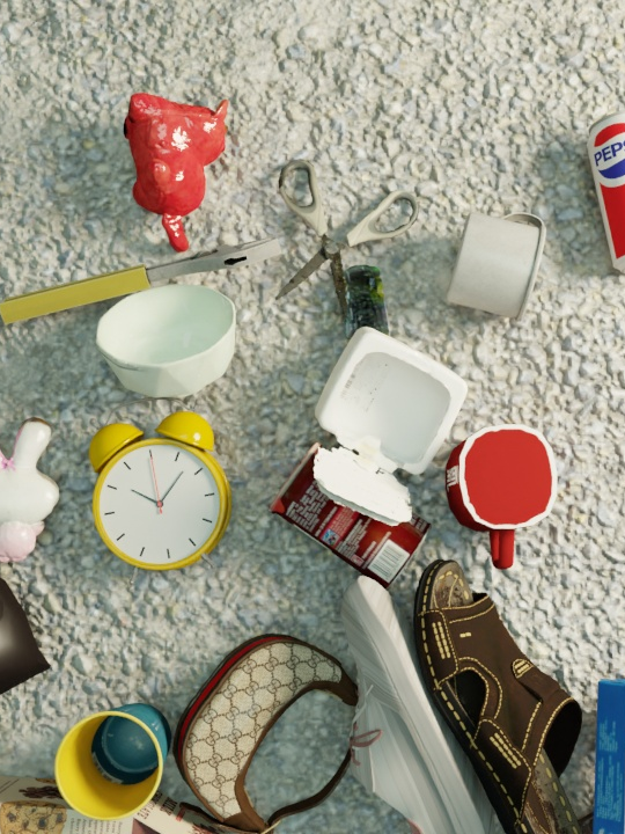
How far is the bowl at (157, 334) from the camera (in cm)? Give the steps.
Edge pixels: (95, 340), (235, 340)
Real size ≈ 11.8 cm
Size in the image = 235 - 95 = 140 px
Focal length ≈ 1060 px
Distance from the camera = focal length × real size / size in the image = 1060 × 11.8 / 140 = 89.3 cm
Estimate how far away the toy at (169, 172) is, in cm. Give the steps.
Edge pixels: (189, 104), (176, 252)
Real size ≈ 12.9 cm
Size in the image = √((189 - 176)² + (252 - 104)²) = 149 px
Distance from the camera = focal length × real size / size in the image = 1060 × 12.9 / 149 = 91.8 cm
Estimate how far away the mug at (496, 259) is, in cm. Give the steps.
Edge pixels: (517, 212), (490, 313)
Real size ≈ 9.1 cm
Size in the image = √((517 - 490)² + (313 - 212)²) = 105 px
Distance from the camera = focal length × real size / size in the image = 1060 × 9.1 / 105 = 91.9 cm
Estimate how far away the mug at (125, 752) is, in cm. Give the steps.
Edge pixels: (117, 708), (117, 819)
Real size ≈ 8.8 cm
Size in the image = 819 - 708 = 111 px
Distance from the camera = focal length × real size / size in the image = 1060 × 8.8 / 111 = 84.0 cm
